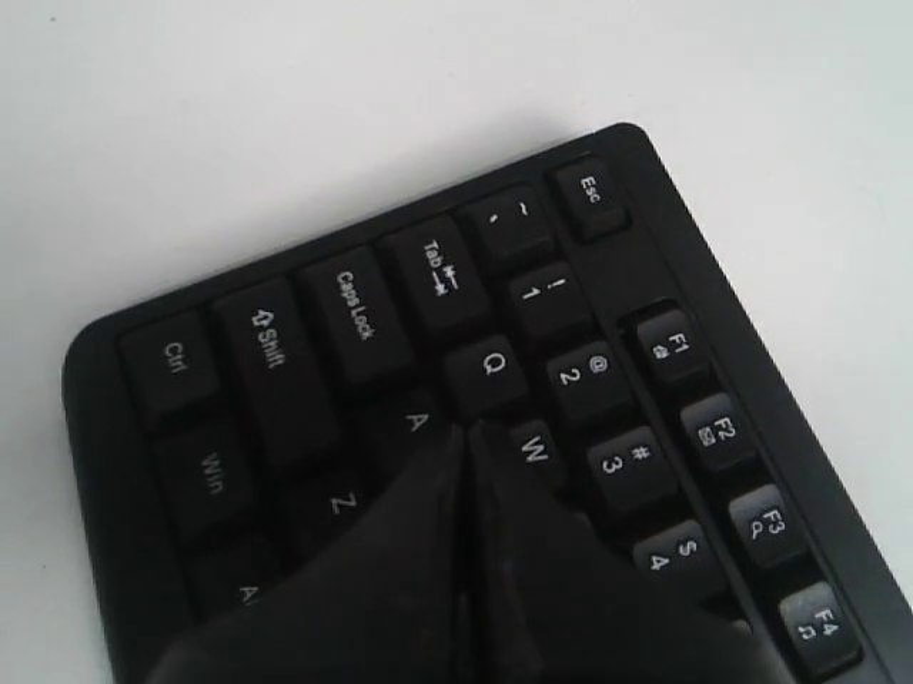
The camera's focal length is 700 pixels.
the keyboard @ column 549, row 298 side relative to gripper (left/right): right
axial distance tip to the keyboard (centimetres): 3.7
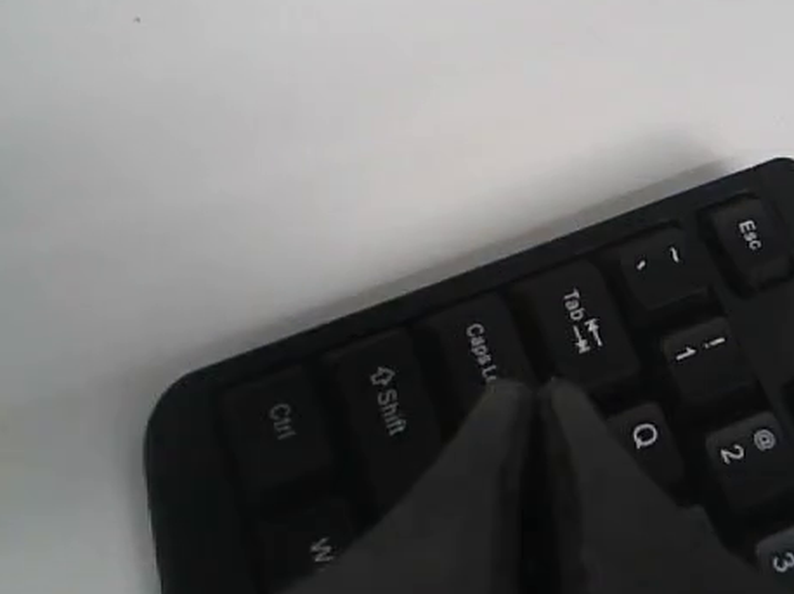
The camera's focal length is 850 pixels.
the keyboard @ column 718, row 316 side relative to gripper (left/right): right
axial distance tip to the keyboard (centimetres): 4.6
